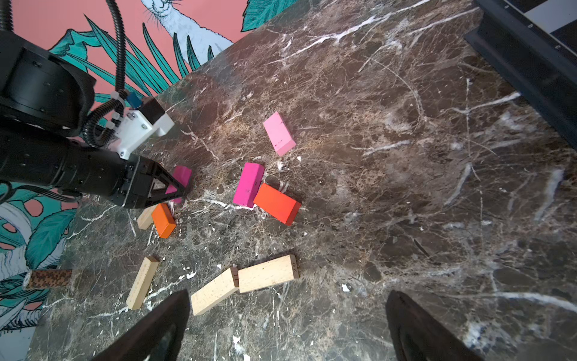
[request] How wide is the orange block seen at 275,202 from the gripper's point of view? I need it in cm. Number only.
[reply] 2.9
